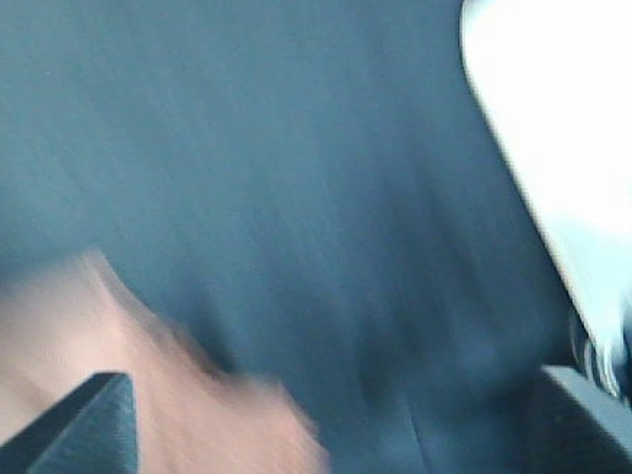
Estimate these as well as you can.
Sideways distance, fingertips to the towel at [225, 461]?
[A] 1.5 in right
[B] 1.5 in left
B
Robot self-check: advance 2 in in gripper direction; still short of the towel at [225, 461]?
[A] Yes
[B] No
A
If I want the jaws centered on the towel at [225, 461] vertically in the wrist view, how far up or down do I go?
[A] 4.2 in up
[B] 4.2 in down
B
